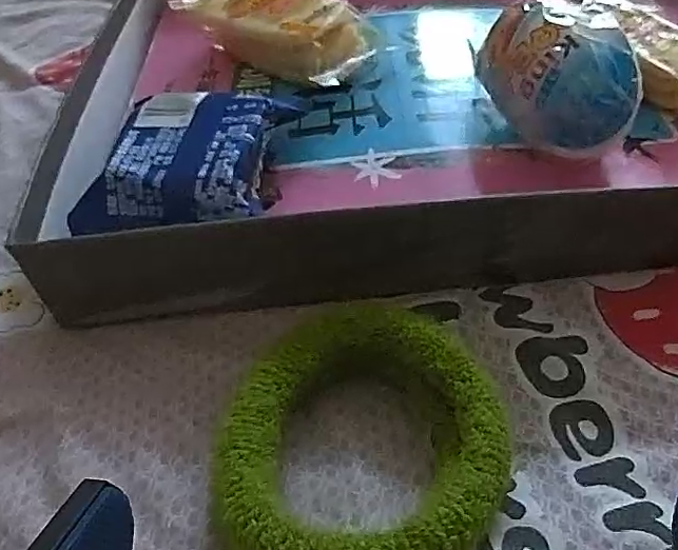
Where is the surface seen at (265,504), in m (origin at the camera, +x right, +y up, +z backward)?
(-0.016, -0.048, -0.131)

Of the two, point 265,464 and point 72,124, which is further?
point 72,124

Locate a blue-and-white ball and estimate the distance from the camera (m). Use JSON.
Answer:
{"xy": [562, 82], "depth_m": 0.191}

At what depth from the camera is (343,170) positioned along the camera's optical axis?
228 millimetres

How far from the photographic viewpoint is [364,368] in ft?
0.548

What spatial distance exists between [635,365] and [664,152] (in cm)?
10.1

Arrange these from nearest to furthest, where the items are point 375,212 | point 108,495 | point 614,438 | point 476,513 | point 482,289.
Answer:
point 108,495, point 476,513, point 614,438, point 375,212, point 482,289

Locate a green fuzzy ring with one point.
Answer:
(362, 464)

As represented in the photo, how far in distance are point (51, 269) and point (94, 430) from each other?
50 millimetres

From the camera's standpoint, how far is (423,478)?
150mm

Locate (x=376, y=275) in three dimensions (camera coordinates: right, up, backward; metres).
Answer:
(0.011, 0.000, -0.188)

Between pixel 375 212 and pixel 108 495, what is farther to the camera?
pixel 375 212

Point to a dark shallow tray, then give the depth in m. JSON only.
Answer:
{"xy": [451, 246], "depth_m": 0.182}

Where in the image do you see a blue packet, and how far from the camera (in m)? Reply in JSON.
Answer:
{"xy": [188, 172], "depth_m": 0.199}

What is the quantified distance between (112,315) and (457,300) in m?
0.105

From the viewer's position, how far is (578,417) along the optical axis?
15.9 centimetres

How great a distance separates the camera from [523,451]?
0.155 meters

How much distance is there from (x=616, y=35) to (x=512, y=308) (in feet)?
0.325

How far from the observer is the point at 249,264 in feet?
0.599

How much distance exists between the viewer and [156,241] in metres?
0.176

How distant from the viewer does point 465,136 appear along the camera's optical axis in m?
0.234
